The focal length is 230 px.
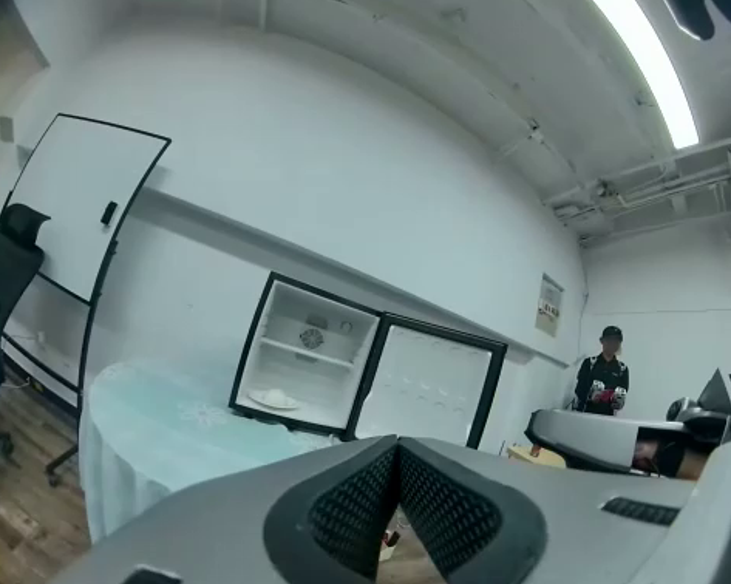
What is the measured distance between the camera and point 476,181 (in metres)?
1.647

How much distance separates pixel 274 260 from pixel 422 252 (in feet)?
2.887

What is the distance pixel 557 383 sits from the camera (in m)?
1.777

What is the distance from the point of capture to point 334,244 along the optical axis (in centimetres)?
128.0

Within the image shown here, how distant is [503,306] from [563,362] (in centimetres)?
112.4

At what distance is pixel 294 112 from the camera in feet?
4.254

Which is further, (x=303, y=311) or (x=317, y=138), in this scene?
(x=317, y=138)

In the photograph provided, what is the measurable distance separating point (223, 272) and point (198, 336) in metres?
0.365

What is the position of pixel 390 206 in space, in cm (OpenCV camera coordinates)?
(14.2, -52.9, 140.1)

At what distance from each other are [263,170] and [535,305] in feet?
7.338

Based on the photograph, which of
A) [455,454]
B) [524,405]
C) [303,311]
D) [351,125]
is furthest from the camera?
[524,405]

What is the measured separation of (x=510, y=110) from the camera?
1.300 metres

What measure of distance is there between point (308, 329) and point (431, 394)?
1.801 feet

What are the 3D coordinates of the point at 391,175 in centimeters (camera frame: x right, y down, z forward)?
(15.1, -75.2, 143.0)

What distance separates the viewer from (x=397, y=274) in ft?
4.479

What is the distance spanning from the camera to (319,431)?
28.07 inches

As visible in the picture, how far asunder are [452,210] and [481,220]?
0.280 m

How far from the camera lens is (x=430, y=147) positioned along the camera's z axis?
155.3 centimetres

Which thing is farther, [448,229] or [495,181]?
[495,181]

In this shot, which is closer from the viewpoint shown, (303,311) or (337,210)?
(303,311)

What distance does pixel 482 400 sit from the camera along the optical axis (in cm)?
56.4

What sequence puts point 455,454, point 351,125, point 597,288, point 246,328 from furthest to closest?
point 597,288 > point 351,125 > point 246,328 > point 455,454

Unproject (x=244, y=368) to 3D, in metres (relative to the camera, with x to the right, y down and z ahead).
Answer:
(-0.381, 0.229, 0.680)
